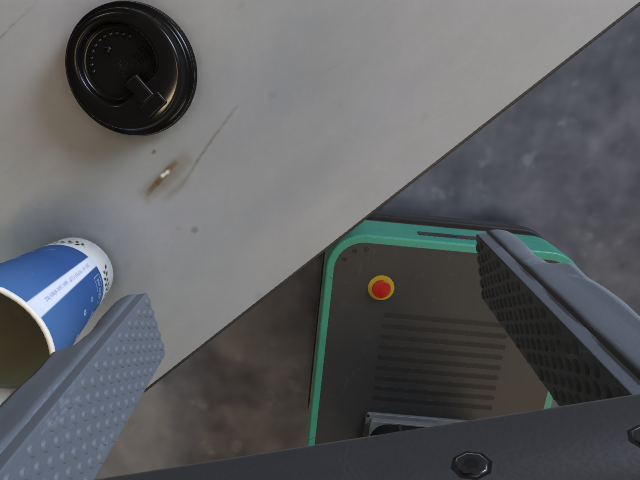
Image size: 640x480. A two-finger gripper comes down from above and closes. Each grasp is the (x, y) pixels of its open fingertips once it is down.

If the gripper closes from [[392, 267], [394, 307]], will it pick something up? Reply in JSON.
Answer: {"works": false, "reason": "slips"}

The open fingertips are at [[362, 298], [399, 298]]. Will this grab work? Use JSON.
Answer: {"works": false, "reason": "slips"}

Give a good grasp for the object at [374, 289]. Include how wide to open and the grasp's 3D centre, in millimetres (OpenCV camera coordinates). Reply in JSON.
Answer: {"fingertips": [[365, 292], [396, 284]], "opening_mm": 58, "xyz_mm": [111, 88, 983]}

